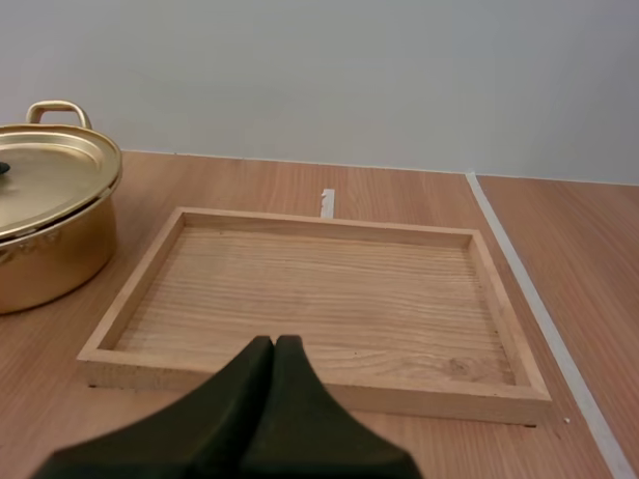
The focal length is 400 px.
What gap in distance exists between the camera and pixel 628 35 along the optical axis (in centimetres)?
37.5

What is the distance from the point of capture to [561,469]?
0.678 ft

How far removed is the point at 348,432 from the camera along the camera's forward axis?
0.062 meters

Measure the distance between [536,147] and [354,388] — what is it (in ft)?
1.220

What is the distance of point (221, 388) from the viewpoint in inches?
3.14

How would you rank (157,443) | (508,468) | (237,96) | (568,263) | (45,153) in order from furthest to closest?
(237,96) → (568,263) → (45,153) → (508,468) → (157,443)

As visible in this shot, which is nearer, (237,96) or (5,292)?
(5,292)

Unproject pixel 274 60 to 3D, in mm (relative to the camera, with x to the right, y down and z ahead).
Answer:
(-46, -182, 410)

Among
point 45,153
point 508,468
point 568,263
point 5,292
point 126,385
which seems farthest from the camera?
point 568,263

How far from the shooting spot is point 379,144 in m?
0.459

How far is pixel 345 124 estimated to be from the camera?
0.448 m

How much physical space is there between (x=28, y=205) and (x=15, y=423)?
130 mm

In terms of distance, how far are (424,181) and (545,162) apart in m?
0.143

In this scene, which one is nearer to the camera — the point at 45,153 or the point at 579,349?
the point at 579,349

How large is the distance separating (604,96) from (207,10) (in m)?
0.407

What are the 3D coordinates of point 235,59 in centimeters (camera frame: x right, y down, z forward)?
(-8.5, -18.4, 41.1)

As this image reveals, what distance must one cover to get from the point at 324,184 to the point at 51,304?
0.273 meters

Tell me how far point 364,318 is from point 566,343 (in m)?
0.142

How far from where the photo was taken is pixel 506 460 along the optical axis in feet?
0.685

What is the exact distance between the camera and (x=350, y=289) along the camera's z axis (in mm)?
296

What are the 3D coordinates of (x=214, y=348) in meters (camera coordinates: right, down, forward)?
(-0.065, 0.068, 0.249)

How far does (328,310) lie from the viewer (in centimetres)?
27.9

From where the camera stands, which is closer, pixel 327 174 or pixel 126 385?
pixel 126 385
